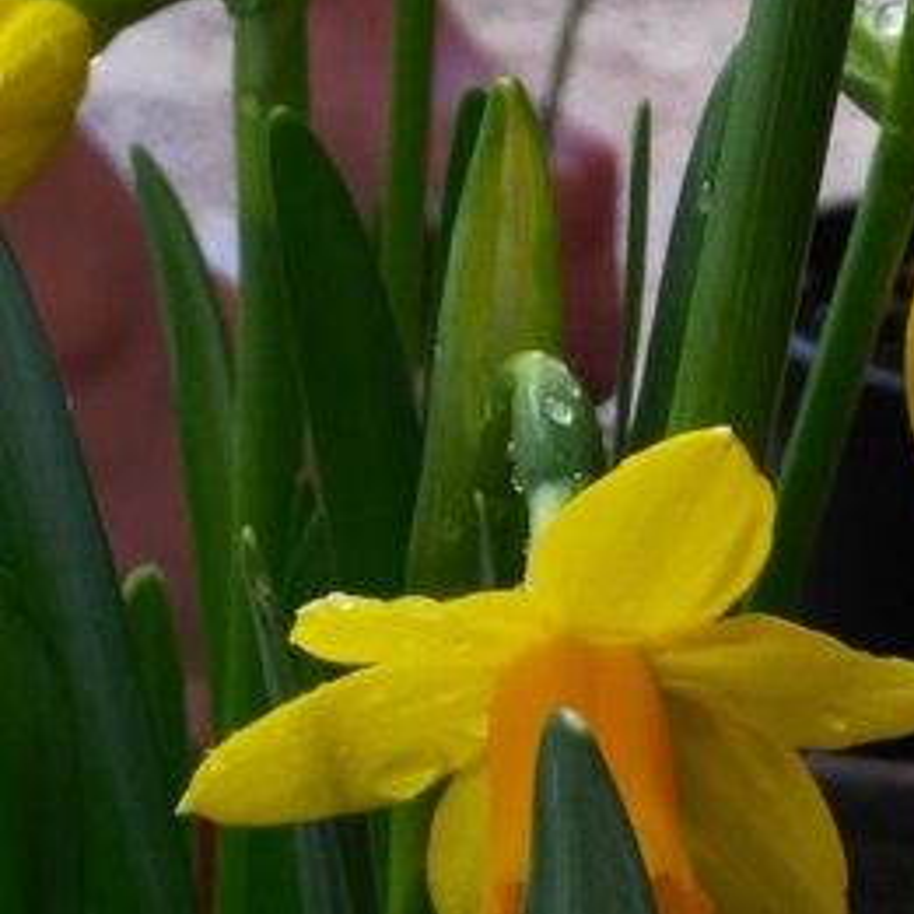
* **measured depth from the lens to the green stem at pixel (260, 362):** 18.2 inches
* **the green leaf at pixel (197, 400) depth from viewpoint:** 19.6 inches
